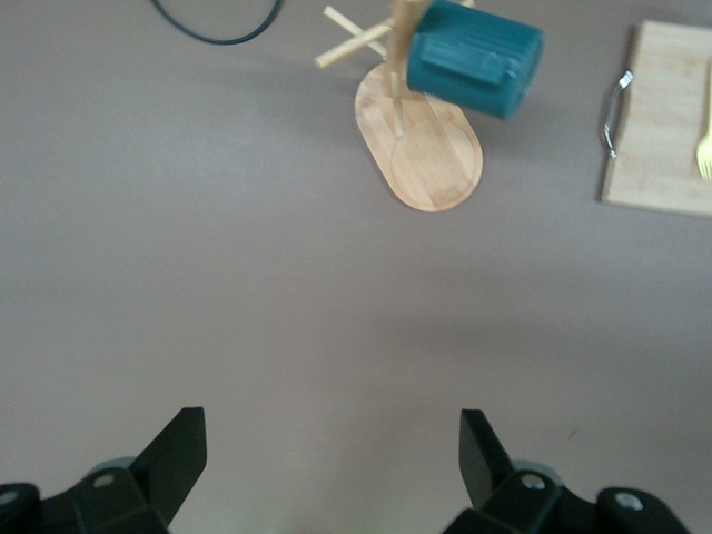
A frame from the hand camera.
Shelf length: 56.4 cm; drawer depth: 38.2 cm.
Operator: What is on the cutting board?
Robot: A light yellow fork is lying on the wooden board.
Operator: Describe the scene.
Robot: A plain grey surface is seen from above, with a teal mug hanging on a wooden stand near the top. A wooden board with a metal handle is at the upper right, and a dark cable curves in at the upper left. Two black gripper fingers show at the bottom.
Operator: Camera-to-rack at column 428, row 156 range? Report lengths in mm. Number only.
Robot: 601
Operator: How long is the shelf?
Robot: 56.4 cm
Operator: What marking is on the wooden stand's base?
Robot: The base has wood grain and a round outline on its surface.
